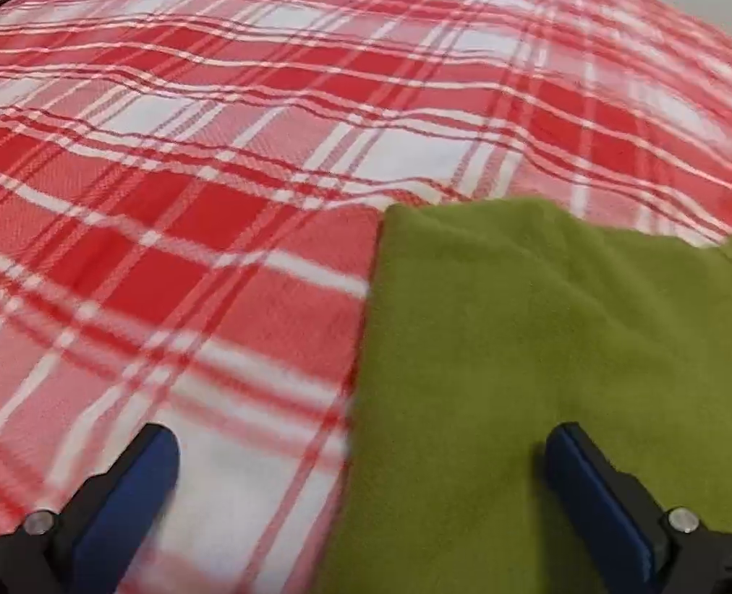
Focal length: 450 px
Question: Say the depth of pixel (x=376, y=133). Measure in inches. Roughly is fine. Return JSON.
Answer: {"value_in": 8}

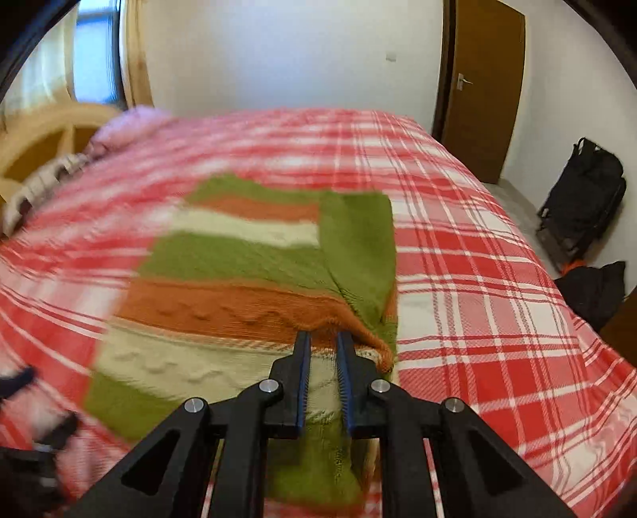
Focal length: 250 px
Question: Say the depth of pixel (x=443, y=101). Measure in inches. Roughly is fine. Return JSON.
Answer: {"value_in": 60}

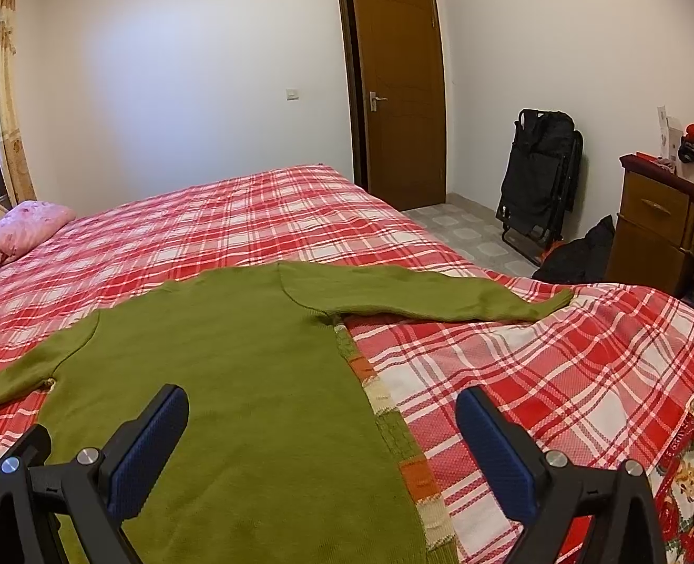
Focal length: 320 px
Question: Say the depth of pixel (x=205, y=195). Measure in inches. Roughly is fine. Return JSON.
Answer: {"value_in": 47}

